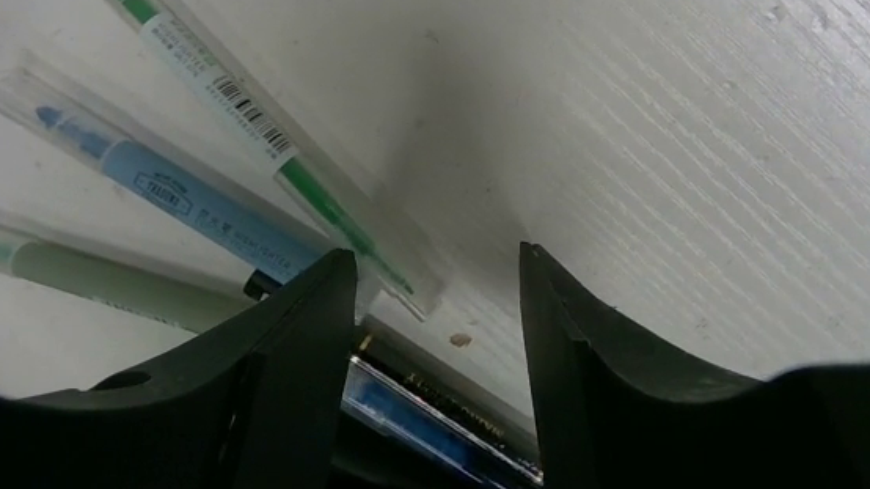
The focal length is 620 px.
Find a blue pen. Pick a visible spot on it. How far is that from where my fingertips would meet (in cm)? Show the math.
Where the fingertips would meet: pixel (436, 259), depth ≈ 14.9 cm
Blue pen: pixel (27, 99), depth ≈ 17.5 cm
Ahead = object depth - fingertip depth = 17.5 - 14.9 = 2.6 cm
Right of the fingertips ≈ -11.8 cm
Down from the fingertips ≈ -4.2 cm
Distance = √(ahead² + right² + down²) = √(2.6² + (-11.8)² + (-4.2)²) = 12.8 cm
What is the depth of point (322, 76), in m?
0.15
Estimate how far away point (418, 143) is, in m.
0.15
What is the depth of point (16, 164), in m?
0.18
